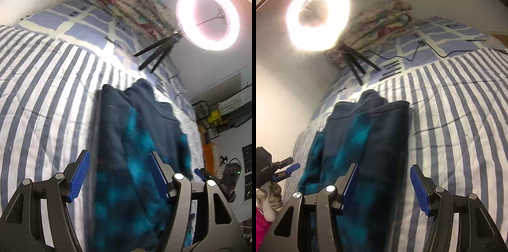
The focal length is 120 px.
(1) What's the distance from my viewpoint to the bed at pixel column 21, row 116 (m)? Round it. Use a full sentence.
Solution: Seen from the camera, the bed at pixel column 21, row 116 lies at a depth of 0.10 metres.
(2) The bed at pixel column 21, row 116 is how far from the garment at pixel column 133, row 155 (m)? Round it. Use a full sentence.
Solution: The bed at pixel column 21, row 116 lies at a distance from the garment at pixel column 133, row 155 of about 0.18 metres.
(3) Measure the surface at column 54, row 159 to the surface at column 80, row 123, straight line. (Unit: m) Round it. Use a full sentence.
Solution: The direct distance between the surface at column 54, row 159 and the surface at column 80, row 123 works out to 0.06 metres.
(4) What distance separates the garment at pixel column 133, row 155 from the camera (m)? Round it. Use a full sentence.
Solution: The distance from the camera to the garment at pixel column 133, row 155 is 0.19 metres.
